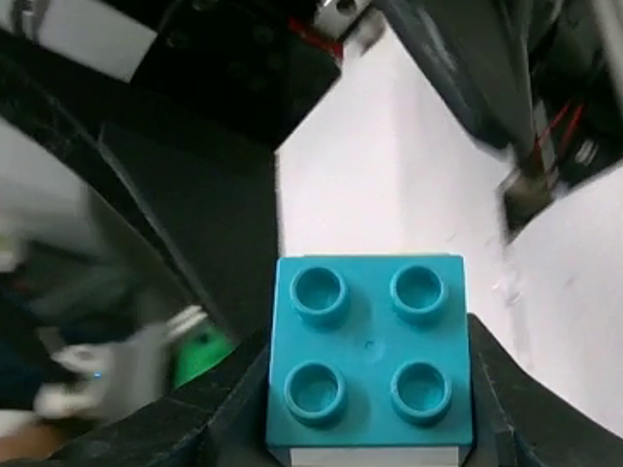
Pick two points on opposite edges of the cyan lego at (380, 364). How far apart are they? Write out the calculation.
Physical span ≈ 3.3 cm
Edge pixels: (272, 366), (468, 364)
Span in the image = sqrt((468 - 272)^2 + (366 - 364)^2) = 196 px
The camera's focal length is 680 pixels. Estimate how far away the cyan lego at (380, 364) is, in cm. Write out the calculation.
Distance from the camera = focal length * physical span / span in the image = 680 * 3.3 / 196 = 11.4 cm
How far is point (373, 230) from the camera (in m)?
0.716
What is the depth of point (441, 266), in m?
0.117
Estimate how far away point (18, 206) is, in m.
2.642
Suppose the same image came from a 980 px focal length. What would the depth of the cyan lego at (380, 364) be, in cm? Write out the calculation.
Distance from the camera = focal length * physical span / span in the image = 980 * 3.3 / 196 = 16.5 cm
